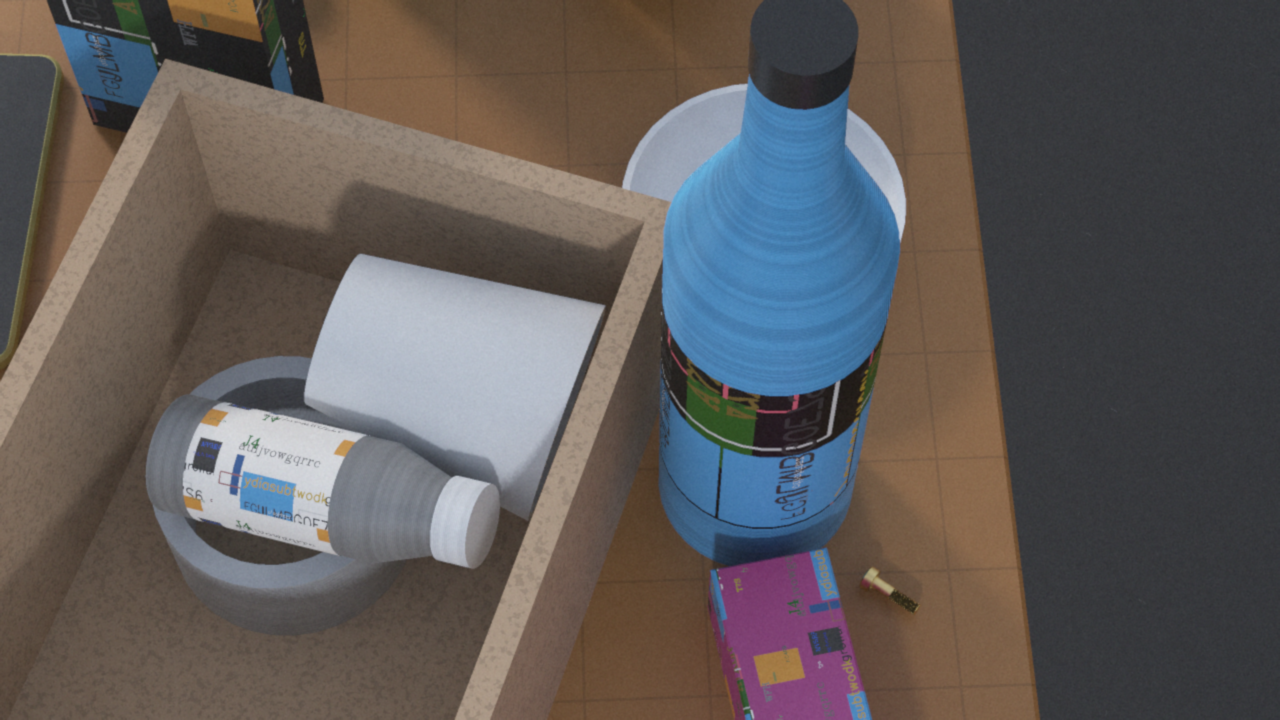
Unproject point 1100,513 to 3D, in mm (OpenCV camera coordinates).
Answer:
(373, 124, 1895)

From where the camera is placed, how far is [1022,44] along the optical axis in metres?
2.106

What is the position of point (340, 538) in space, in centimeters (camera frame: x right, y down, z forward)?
(-10.3, 6.2, 80.7)

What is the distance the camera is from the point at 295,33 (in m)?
0.933

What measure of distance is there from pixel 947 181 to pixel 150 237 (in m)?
0.330

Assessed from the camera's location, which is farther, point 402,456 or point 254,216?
point 254,216

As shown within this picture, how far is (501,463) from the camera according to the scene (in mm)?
816

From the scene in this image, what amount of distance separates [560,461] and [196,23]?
243 mm

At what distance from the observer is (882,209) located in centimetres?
73.6

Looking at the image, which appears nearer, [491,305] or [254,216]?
[491,305]

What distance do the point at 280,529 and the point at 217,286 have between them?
168 mm

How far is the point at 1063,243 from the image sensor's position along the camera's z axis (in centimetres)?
201.1

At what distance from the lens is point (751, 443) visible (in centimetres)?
79.8

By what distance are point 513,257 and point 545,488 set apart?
133mm

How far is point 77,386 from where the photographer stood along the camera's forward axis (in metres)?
0.840

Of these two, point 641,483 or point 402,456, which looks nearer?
point 402,456

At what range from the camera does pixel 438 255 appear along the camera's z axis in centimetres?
90.3

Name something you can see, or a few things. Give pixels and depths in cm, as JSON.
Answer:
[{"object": "bottle", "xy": [315, 486], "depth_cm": 80.5}]
